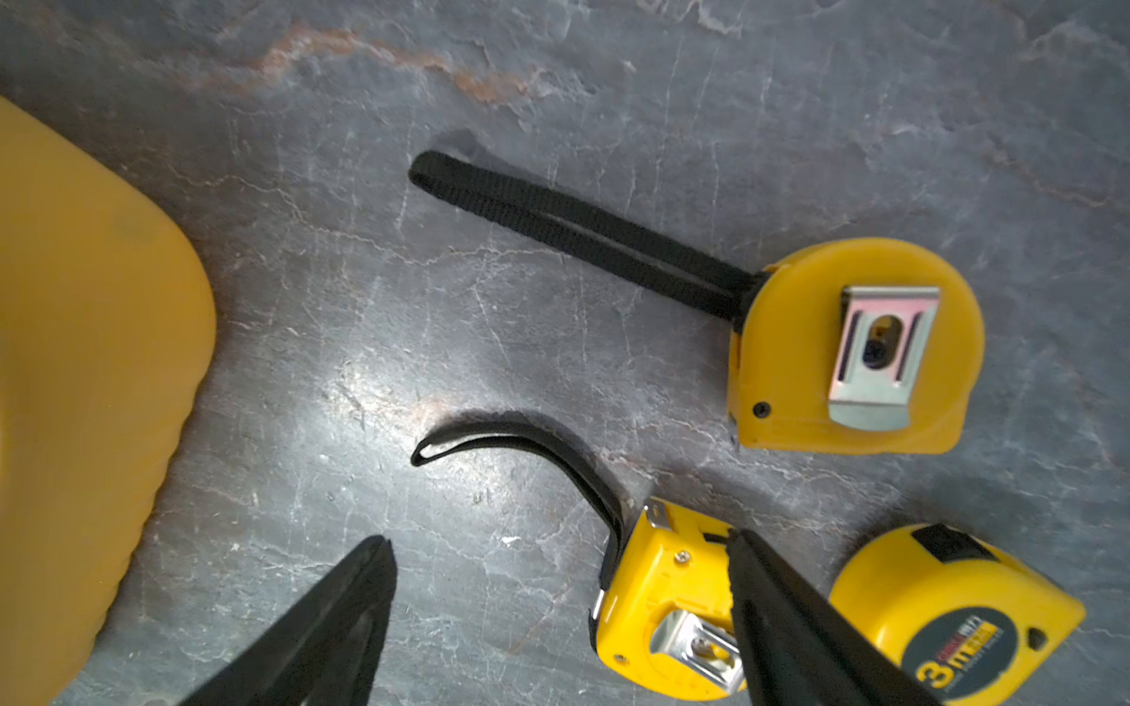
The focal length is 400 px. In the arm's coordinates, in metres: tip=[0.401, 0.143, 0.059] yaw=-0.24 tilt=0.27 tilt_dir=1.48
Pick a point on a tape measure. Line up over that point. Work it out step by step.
Tape measure: pixel (857, 339)
Where the gripper would land: (565, 470)
Offset right in the picture ≈ 0.074 m
Offset up in the picture ≈ 0.051 m
Picture right, in the arm's axes = (cos(yaw), sin(yaw)) = (cos(-0.24), sin(-0.24)) = (0.971, -0.238)
Picture up, in the arm's axes = (-sin(yaw), cos(yaw)) = (0.238, 0.971)
Move = offset right × picture right + offset up × picture up = 0.074 × (0.971, -0.238) + 0.051 × (0.238, 0.971) = (0.084, 0.032) m
Goal = tip + move = (0.401, 0.143) + (0.084, 0.032) = (0.485, 0.175) m
Length of the move = √(0.084² + 0.032²) = 0.090 m
Lined up before the move (within 0.02 m)? 0.090 ≥ 0.02, so no
